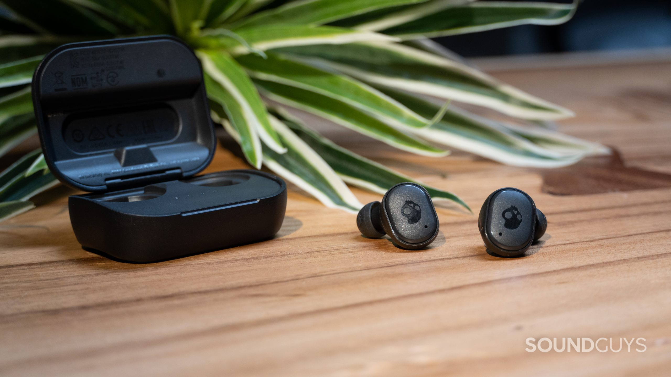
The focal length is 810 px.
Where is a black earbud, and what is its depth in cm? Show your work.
Pixel: (401, 216)
Opposite edges: (356, 216), (437, 216)
Size in pixels = 437 − 356 = 81 px
Actual size ≈ 2.4 cm
Distance from the camera = focal length × actual size / size in pixels = 810 × 2.4 / 81 = 24.0 cm
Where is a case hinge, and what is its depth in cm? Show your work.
Pixel: (142, 179)
Opposite edges: (105, 184), (181, 173)
Size in pixels = √((181 − 105)² + (184 − 173)²) = 77 px
Actual size ≈ 2.5 cm
Distance from the camera = focal length × actual size / size in pixels = 810 × 2.5 / 77 = 26.3 cm
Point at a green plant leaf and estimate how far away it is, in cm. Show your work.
Pixel: (427, 76)
Opposite edges: (278, 50), (572, 112)
Size in pixels = √((572 − 278)² + (112 − 50)²) = 300 px
Actual size ≈ 12.6 cm
Distance from the camera = focal length × actual size / size in pixels = 810 × 12.6 / 300 = 34.0 cm
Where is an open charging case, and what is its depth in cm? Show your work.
Pixel: (145, 152)
Opposite edges: (52, 51), (229, 245)
Size in pixels = √((229 − 52)² + (245 − 51)²) = 263 px
Actual size ≈ 8.4 cm
Distance from the camera = focal length × actual size / size in pixels = 810 × 8.4 / 263 = 25.9 cm
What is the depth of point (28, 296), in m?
0.221
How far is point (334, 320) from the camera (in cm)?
20.6
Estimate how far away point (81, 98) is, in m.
0.259
